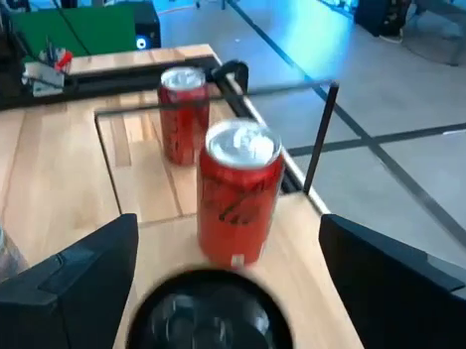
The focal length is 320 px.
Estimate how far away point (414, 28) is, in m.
3.187
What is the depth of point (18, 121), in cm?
54.4
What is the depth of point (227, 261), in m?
0.281
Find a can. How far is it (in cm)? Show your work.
Position in the image: (240, 172)
Endpoints: (198, 189), (276, 196)
Apparent size = sqrt((276 - 198)^2 + (196 - 189)^2) = 78 px
Actual size ≈ 5.8 cm
Depth = focal length * actual size / apparent size = 320 * 5.8 / 78 = 23.8 cm
